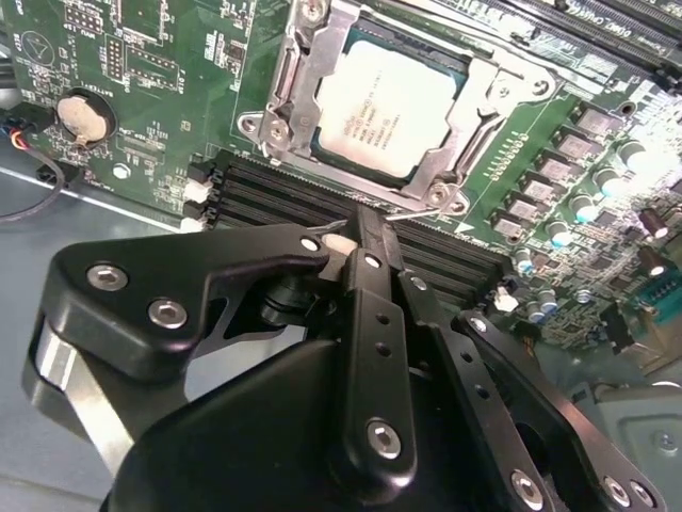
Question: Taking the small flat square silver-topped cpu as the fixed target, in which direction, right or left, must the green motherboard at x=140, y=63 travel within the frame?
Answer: right

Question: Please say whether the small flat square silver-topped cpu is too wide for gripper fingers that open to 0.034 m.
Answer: yes

